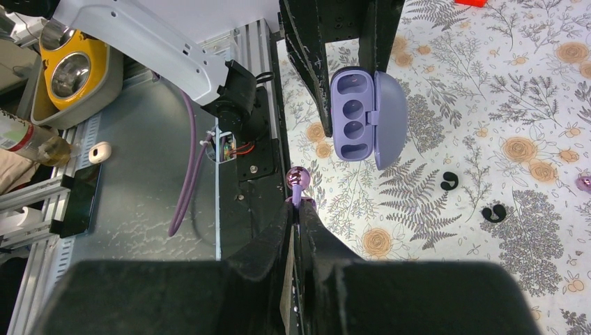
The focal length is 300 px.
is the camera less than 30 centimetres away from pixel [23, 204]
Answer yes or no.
No
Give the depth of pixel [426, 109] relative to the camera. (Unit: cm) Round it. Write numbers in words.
Forty-nine centimetres
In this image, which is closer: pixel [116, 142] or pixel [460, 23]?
Pixel [460, 23]
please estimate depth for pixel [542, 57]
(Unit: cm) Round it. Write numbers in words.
Forty-six centimetres
